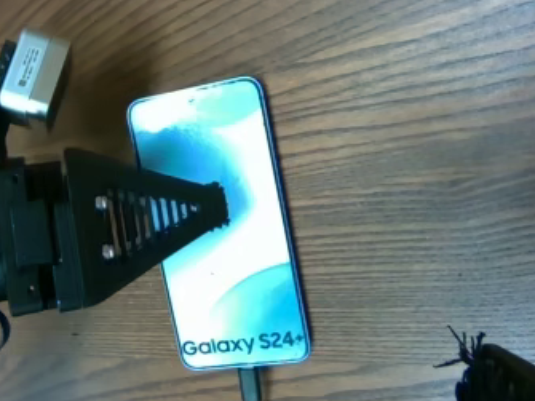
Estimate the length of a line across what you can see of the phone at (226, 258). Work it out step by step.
True size ≈ 16.3 cm
Endpoints: (192, 88), (248, 365)
Apparent size = sqrt((248 - 192)^2 + (365 - 88)^2) = 283 px
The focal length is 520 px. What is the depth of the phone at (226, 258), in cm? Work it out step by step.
Depth = focal length * true size / apparent size = 520 * 16.3 / 283 = 30.0 cm
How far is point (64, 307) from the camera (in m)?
0.213
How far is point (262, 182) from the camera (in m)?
0.278
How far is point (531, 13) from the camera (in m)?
0.207
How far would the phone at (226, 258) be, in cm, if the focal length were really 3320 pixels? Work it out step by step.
Depth = focal length * true size / apparent size = 3320 * 16.3 / 283 = 191.2 cm
